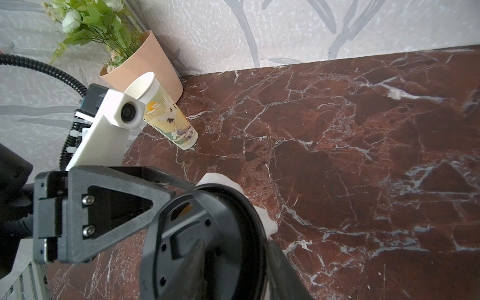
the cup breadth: 7 centimetres.
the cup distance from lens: 36 centimetres.
